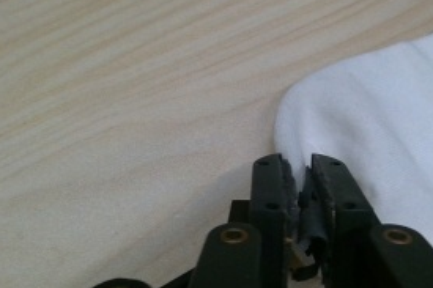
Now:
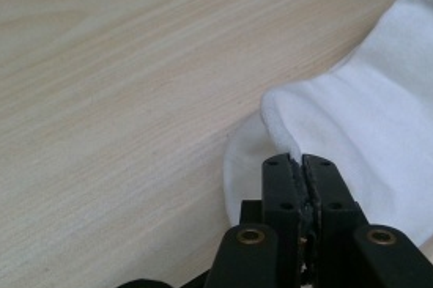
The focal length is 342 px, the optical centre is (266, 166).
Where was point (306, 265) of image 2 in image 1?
on the gripper
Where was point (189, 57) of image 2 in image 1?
hidden
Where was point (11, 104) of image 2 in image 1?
out of view
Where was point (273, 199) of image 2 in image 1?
on the gripper
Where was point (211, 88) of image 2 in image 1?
out of view
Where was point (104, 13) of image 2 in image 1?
[249, 150]
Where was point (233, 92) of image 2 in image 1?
out of view
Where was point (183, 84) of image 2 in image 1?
out of view
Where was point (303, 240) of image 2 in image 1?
on the gripper
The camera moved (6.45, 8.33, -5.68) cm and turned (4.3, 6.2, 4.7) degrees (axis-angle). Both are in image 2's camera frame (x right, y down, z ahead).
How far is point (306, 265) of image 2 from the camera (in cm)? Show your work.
Same point in image 1: it moves with the camera, so can't triangulate
Estimated depth ≈ 8.3 cm
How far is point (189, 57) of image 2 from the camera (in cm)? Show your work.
Same point in image 1: hidden, so can't triangulate
Estimated depth ≈ 17.1 cm
